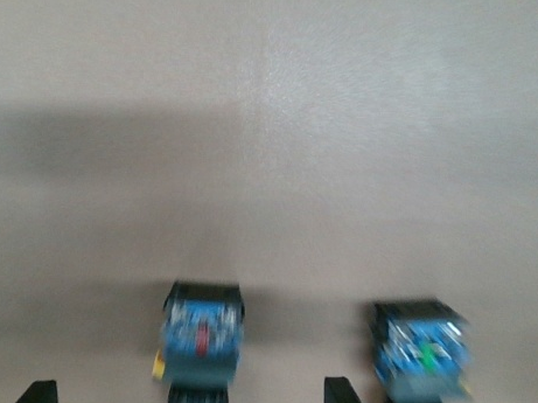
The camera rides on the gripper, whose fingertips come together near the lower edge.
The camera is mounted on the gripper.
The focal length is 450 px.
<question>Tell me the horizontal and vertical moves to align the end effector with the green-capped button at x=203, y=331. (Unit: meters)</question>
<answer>right: 0.004 m, up: 0.010 m</answer>
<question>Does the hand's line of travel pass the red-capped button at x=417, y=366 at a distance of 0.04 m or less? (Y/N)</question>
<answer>N</answer>
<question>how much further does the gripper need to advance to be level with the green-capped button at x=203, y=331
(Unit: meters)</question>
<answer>0.029 m</answer>
